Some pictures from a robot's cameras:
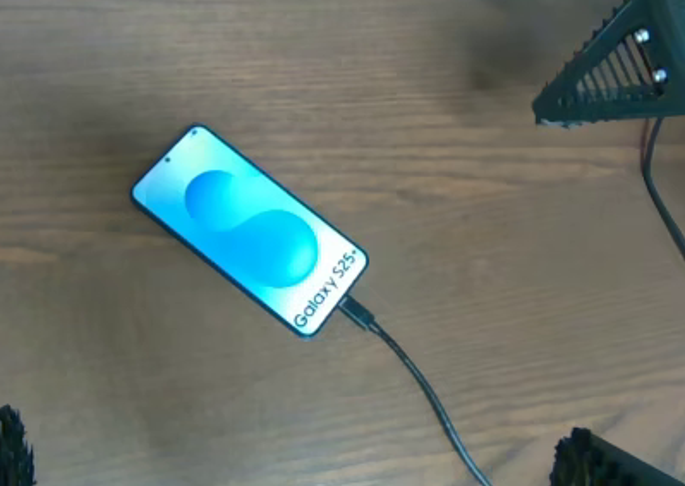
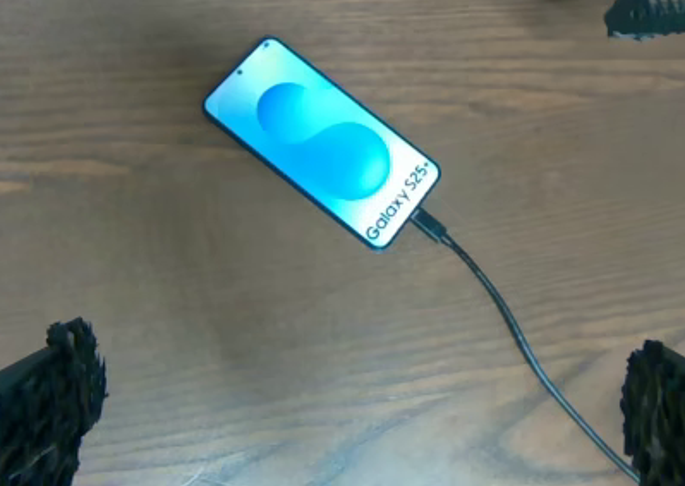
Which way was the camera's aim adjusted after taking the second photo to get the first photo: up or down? up
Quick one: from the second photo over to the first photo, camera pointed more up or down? up
